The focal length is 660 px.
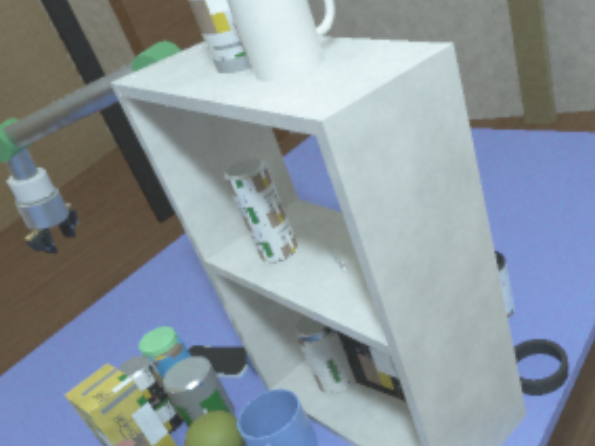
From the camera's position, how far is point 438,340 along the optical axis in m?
0.71

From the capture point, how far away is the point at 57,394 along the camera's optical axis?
1310 millimetres

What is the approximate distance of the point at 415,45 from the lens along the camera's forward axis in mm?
657

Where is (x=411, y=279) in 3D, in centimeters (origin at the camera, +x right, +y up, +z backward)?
(11.8, -5.8, -66.4)

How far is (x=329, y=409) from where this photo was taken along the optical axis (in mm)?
1008

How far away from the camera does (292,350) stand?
110.4 cm

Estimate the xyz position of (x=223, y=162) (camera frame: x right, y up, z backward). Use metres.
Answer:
(-0.095, 0.084, -0.955)

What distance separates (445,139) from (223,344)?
747mm

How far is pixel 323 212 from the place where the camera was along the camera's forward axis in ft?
3.23

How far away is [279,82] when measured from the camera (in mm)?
675

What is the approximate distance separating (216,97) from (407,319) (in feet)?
0.97

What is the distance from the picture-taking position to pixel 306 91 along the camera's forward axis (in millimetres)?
630

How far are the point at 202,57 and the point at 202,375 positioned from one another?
46.8 centimetres
